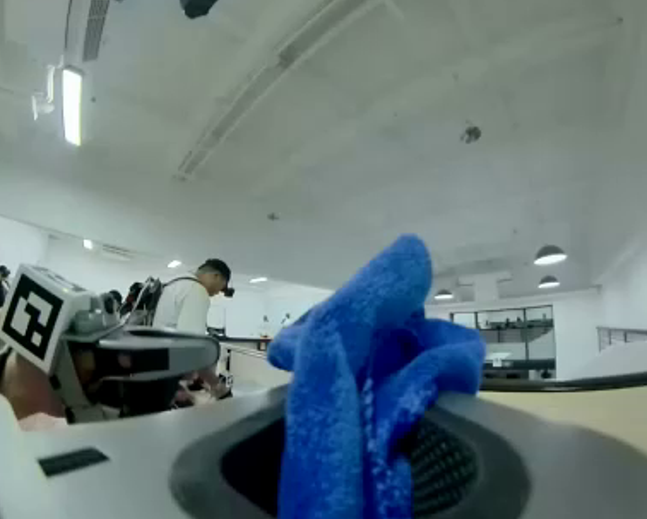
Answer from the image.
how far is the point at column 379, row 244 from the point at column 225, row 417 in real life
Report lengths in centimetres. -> roughly 588.5 cm
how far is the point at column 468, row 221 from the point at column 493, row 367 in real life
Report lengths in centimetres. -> roughly 435.8 cm
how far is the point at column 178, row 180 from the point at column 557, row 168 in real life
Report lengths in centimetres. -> roughly 575.5 cm
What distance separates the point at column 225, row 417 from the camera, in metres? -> roughly 0.070 m
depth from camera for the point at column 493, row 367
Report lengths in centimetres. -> roughly 584.0 cm
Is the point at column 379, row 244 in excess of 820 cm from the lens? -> no
